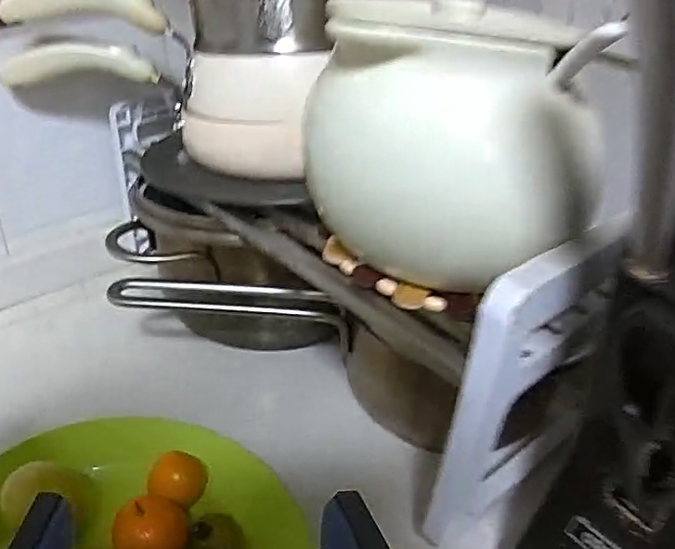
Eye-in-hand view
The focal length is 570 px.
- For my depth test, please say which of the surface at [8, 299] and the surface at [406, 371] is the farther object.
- the surface at [8, 299]
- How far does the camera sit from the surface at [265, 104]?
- 35.4 cm
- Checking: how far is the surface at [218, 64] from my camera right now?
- 36.2 cm
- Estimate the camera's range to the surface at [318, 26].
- 35.0 cm
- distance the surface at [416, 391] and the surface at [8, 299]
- 37.6 cm
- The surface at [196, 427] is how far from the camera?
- 33.1 cm
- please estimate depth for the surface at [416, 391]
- 33.7 cm
